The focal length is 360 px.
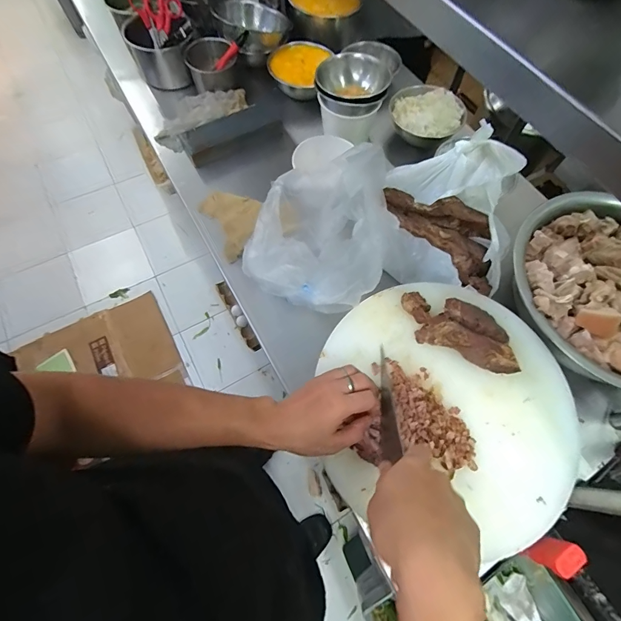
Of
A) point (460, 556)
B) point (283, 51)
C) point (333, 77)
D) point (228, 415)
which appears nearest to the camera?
point (460, 556)

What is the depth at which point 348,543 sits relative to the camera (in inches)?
49.33

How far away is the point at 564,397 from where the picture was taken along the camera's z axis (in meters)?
0.499

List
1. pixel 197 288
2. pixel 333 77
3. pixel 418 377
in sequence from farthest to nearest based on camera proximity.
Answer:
pixel 197 288
pixel 333 77
pixel 418 377

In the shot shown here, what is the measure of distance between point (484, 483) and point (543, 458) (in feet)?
0.295

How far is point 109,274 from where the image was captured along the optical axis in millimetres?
1850

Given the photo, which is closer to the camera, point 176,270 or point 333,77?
point 333,77

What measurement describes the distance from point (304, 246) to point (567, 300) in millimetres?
423

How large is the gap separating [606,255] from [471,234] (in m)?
0.223

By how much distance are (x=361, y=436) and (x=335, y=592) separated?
1.083m

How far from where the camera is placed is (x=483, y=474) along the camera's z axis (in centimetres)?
46.2

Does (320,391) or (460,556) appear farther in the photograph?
(320,391)

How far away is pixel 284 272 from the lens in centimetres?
55.6

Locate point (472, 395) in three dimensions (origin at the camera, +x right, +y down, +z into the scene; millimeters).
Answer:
(229, 118, 505)

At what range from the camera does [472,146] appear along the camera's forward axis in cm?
60.3

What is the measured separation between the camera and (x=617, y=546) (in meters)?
0.611

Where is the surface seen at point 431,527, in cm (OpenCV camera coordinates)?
(8.9, 15.7, 27.0)

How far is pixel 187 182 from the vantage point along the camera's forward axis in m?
0.804

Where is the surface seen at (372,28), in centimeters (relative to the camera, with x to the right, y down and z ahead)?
(19.6, -89.5, 107.8)

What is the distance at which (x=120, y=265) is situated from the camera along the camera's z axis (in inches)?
72.07

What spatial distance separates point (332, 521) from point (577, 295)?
3.638ft

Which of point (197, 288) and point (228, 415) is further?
point (197, 288)

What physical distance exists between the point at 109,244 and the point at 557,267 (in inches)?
73.04
